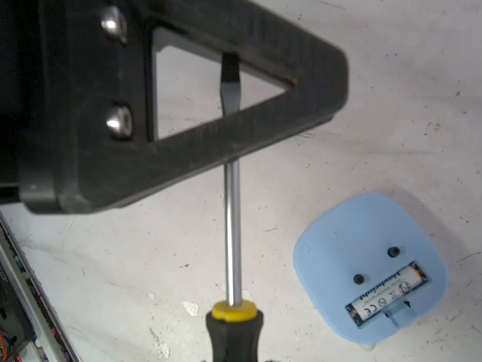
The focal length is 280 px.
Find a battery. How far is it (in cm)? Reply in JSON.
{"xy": [395, 288], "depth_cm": 19.6}
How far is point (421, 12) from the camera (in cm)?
26.7
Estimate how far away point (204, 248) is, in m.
0.28
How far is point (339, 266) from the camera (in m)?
0.21
